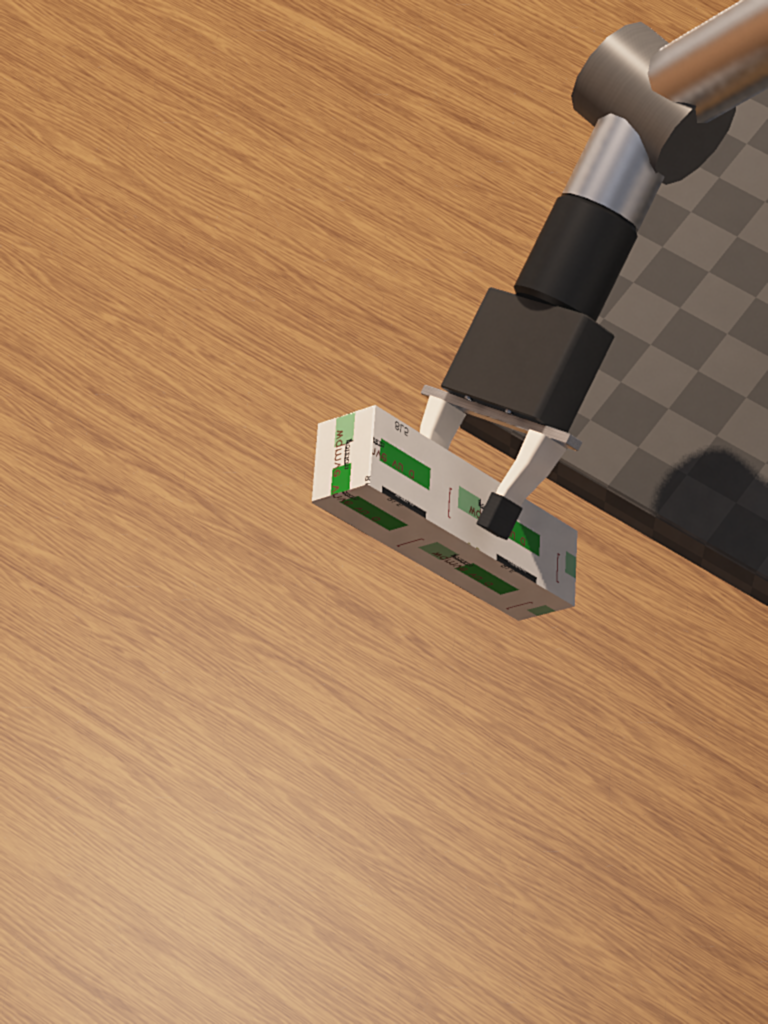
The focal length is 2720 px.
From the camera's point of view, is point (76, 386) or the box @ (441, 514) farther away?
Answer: Point (76, 386)
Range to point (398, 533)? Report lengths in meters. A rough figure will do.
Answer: Approximately 1.5m
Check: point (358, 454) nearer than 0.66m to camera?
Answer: No
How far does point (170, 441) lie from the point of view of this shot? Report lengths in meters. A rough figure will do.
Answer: Approximately 2.6m
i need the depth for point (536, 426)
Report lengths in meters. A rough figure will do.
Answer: Approximately 1.5m
